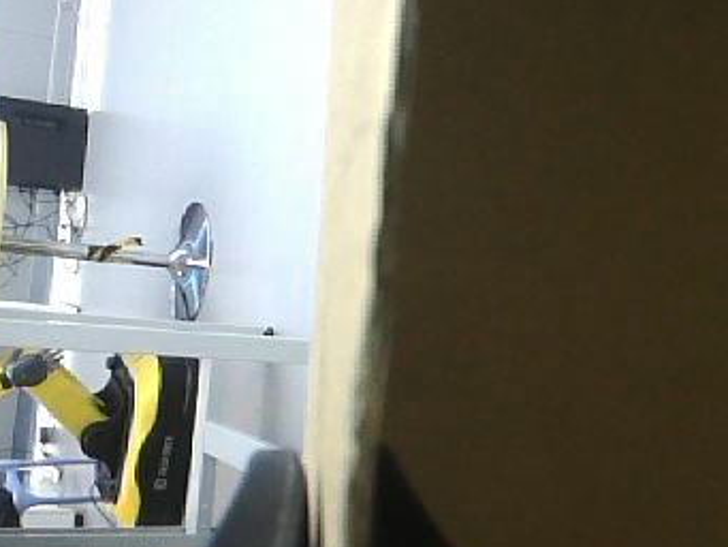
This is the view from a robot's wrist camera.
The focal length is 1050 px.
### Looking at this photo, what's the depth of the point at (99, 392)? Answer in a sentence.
The camera depth at the point at (99, 392) is 3.61 m.

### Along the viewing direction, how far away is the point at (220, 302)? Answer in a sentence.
In camera coordinates, the point at (220, 302) has a depth of 3.34 m.

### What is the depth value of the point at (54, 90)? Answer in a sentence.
Looking through the camera, the point at (54, 90) is about 5.23 m away.

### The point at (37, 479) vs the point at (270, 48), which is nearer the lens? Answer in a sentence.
Of the point at (37, 479) and the point at (270, 48), nearest the camera position is the point at (270, 48).

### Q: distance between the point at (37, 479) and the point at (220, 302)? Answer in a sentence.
Taking depth into account, the point at (37, 479) and the point at (220, 302) are 1.52 m apart.

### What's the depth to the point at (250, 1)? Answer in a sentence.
The point at (250, 1) is at a depth of 3.33 m.

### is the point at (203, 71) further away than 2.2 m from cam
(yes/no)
Yes.

